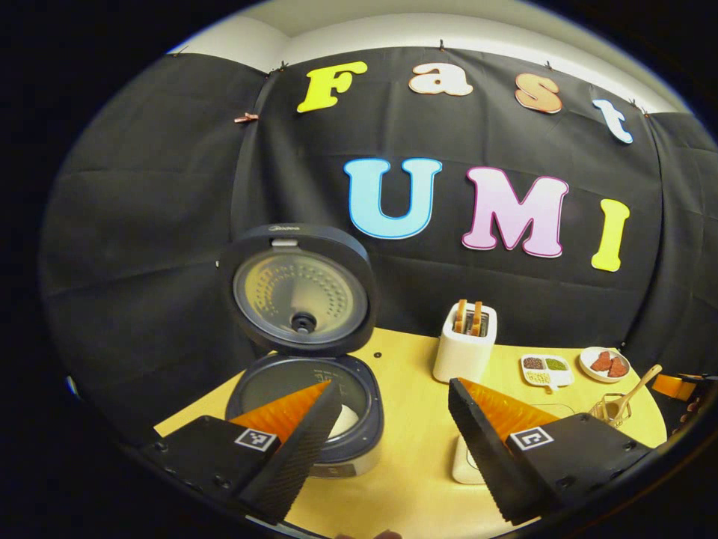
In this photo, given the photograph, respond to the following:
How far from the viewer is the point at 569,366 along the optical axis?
0.434 m

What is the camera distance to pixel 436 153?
0.680 metres

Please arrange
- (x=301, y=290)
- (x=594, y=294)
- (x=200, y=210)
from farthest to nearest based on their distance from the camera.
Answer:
(x=200, y=210), (x=594, y=294), (x=301, y=290)

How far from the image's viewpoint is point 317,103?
0.771 meters

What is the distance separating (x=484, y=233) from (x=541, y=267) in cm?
23.0

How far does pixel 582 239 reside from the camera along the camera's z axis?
494mm

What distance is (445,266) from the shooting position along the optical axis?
740 millimetres

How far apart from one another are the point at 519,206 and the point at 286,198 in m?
0.842

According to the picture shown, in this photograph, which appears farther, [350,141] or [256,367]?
[350,141]

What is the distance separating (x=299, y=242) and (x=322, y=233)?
1.27 inches

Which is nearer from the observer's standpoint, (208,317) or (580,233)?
(580,233)

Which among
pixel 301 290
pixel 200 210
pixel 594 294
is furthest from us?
pixel 200 210

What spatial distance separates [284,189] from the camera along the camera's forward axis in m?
0.884

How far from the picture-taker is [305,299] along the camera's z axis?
14.40 inches

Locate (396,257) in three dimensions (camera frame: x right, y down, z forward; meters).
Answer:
(0.124, -0.045, 0.798)

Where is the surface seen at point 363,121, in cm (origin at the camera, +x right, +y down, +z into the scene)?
(-0.6, -63.0, 74.1)

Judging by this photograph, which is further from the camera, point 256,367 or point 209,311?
point 209,311

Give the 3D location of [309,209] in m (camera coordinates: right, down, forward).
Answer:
(-0.193, -0.257, 0.869)

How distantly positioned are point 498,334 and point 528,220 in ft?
1.472

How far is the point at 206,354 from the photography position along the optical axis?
803 millimetres

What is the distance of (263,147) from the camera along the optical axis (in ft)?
2.881

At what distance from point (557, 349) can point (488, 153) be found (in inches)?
30.61

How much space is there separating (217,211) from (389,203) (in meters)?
0.699
